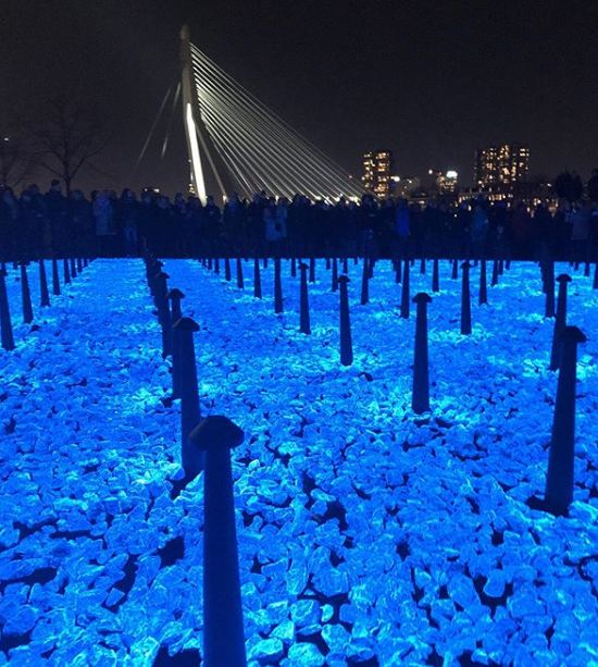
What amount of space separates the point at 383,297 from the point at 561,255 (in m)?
11.7

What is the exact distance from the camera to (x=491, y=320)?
1209 centimetres

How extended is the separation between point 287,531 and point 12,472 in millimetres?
2236

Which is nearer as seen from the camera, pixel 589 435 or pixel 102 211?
pixel 589 435

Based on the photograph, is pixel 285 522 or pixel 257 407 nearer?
pixel 285 522

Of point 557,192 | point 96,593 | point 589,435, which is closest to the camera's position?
point 96,593

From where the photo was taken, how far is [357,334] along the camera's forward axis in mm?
10758

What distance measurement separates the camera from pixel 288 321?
1211 cm

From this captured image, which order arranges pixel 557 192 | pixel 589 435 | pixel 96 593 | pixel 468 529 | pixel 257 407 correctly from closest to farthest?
pixel 96 593, pixel 468 529, pixel 589 435, pixel 257 407, pixel 557 192

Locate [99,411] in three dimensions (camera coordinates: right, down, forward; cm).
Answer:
(-190, 75, 668)

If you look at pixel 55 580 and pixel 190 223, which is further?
pixel 190 223

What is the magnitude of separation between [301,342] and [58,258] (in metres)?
20.8

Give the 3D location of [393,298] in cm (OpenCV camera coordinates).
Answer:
(202, -75, 1511)

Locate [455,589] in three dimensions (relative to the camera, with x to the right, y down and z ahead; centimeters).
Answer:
(78, 128, 351)

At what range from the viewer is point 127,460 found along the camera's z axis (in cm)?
538

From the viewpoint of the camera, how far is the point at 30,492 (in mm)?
4785

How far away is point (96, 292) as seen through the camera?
16875mm

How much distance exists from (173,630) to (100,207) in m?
22.9

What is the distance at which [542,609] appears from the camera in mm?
3295

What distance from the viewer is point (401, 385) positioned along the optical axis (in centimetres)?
752

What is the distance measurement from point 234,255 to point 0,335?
1799 cm

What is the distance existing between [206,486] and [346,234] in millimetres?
21411

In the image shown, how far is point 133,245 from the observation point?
27328 mm
